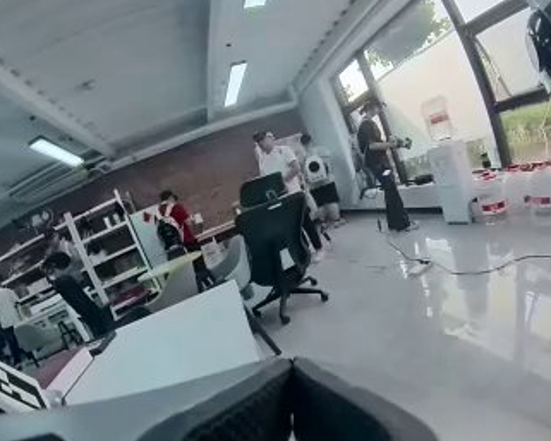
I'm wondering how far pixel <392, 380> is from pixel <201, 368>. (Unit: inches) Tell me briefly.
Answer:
About 39.7 in.
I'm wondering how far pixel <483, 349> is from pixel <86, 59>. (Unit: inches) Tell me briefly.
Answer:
About 142.6 in.
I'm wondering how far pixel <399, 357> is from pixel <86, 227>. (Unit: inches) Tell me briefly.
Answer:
About 181.6 in.
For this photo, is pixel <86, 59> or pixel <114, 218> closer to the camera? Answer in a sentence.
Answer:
Pixel <86, 59> is closer.
